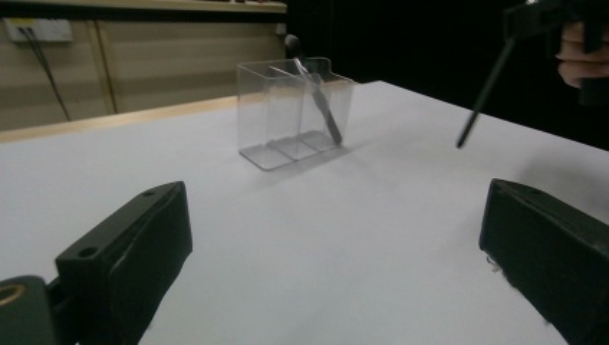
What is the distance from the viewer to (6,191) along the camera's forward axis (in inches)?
10.48

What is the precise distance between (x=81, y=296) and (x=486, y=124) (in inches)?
23.77

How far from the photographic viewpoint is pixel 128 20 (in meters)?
0.95

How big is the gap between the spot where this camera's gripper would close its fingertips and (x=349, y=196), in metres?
0.20

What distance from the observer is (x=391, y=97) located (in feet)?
2.04

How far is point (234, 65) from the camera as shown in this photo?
165.6cm

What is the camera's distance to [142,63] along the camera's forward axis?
1.36m

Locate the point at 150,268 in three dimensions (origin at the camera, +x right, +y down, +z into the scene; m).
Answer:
(-0.034, 0.021, 0.068)

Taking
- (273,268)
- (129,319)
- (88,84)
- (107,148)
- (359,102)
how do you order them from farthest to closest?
(88,84) → (359,102) → (107,148) → (273,268) → (129,319)

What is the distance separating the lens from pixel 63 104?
1.22m

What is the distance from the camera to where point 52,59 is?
113.8cm

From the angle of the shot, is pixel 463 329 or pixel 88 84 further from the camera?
pixel 88 84

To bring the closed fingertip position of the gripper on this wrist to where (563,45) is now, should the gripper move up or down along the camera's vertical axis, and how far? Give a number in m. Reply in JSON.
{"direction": "up", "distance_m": 0.127}

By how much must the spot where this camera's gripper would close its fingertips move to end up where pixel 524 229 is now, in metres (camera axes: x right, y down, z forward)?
(0.043, 0.006, -0.040)

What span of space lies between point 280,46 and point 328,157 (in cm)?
159.7

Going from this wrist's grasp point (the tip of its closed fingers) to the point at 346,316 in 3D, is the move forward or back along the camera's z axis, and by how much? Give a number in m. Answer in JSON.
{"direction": "forward", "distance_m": 0.082}

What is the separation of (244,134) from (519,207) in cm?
29.5

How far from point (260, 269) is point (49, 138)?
306 mm

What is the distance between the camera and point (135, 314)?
2.45 inches

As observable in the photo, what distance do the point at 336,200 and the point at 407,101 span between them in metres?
0.38

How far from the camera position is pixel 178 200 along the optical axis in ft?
0.27

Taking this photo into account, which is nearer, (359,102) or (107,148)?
(107,148)

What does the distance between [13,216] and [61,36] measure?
1.22 metres

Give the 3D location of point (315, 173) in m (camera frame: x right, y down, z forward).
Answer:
(0.011, 0.000, 0.343)

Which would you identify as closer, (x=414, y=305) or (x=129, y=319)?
(x=129, y=319)

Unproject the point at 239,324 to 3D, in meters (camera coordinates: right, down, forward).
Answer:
(-0.039, 0.090, 0.185)

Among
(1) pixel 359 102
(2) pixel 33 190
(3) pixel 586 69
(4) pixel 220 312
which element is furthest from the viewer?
(1) pixel 359 102
